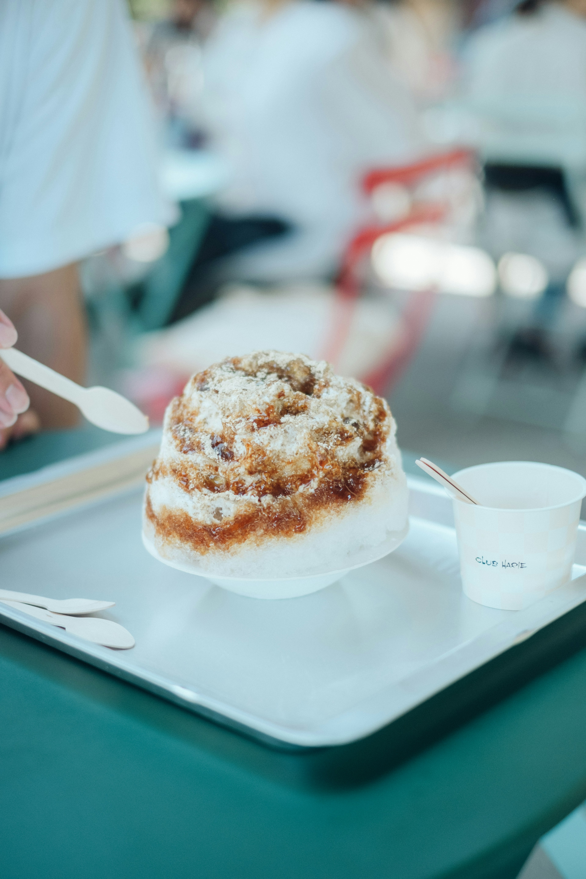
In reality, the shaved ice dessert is 13.0 centimetres wide.
